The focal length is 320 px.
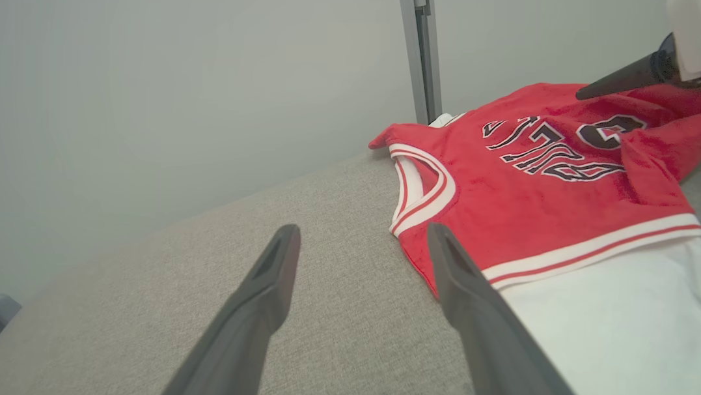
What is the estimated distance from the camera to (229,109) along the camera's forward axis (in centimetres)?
59.3

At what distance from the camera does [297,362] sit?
19.4 cm

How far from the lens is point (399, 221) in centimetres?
25.4

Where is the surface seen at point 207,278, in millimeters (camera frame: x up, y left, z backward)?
(-70, 121, -282)

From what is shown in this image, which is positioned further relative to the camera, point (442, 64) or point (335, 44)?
point (442, 64)

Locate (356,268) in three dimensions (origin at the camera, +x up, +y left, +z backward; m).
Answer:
(-0.053, -0.004, -0.242)

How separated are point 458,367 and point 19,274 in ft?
2.73

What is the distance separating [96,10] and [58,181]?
11.71 inches

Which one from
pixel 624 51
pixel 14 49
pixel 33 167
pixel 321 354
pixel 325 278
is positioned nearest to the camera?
pixel 321 354

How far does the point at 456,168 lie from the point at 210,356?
28.1 centimetres

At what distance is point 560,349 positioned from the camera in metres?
0.16

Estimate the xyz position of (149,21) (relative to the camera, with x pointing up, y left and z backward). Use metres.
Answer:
(0.273, 0.312, -0.495)

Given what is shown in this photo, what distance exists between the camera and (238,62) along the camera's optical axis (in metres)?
0.56

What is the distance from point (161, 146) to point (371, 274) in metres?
0.52

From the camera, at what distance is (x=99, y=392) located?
0.22m

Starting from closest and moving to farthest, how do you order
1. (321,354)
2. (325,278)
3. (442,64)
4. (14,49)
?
(321,354), (325,278), (14,49), (442,64)

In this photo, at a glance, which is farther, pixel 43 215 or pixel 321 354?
pixel 43 215

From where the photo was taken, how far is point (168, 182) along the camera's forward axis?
62.3 centimetres

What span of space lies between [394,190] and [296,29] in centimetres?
40.4

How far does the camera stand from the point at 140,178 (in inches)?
23.78

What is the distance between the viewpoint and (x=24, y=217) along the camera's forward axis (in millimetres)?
576

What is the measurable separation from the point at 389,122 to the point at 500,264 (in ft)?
1.76

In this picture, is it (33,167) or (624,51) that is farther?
(624,51)
